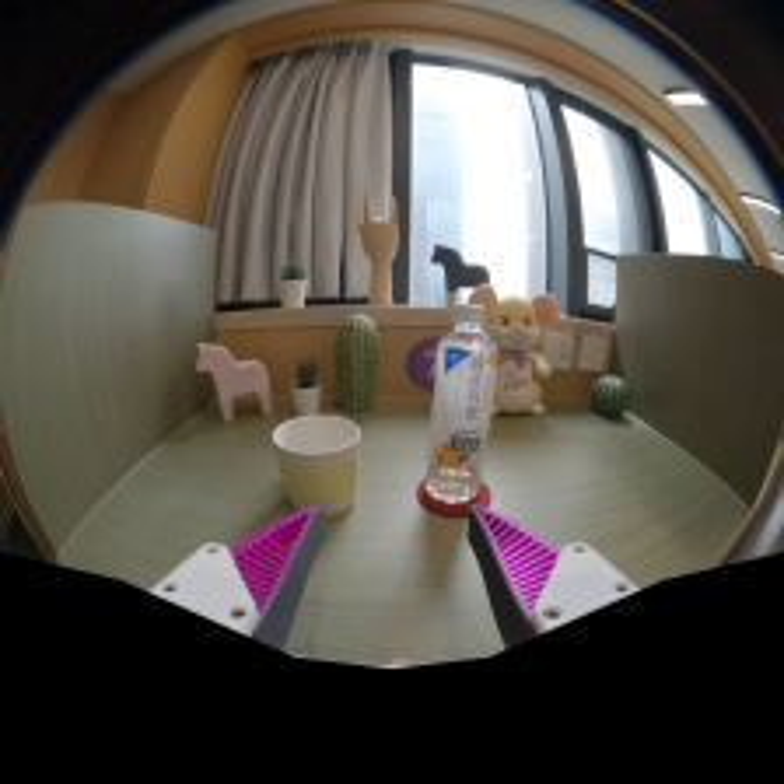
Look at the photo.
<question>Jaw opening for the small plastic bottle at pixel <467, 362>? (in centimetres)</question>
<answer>5.2 centimetres</answer>
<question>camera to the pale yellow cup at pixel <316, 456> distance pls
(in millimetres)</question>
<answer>274 millimetres</answer>
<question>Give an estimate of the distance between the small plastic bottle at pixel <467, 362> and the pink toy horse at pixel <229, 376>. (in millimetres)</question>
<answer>443 millimetres</answer>
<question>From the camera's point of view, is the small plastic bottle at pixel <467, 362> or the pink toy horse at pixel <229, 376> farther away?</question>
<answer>the pink toy horse</answer>
